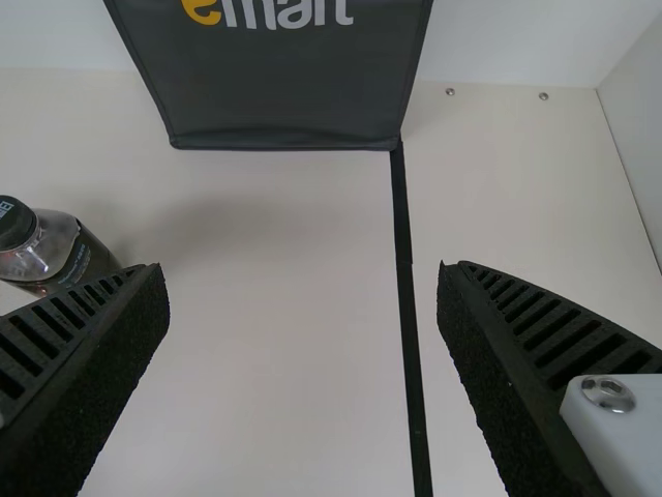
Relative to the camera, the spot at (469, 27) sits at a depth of fifty-two centimetres.
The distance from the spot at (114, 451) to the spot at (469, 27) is sixty-three centimetres.
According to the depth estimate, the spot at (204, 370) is forty-one centimetres from the camera.
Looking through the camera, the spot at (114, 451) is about thirty-seven centimetres away.
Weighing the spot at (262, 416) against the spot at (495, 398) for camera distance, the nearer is the spot at (495, 398).
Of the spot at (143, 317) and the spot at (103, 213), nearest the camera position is the spot at (143, 317).
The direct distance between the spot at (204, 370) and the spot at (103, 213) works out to twenty-three centimetres.
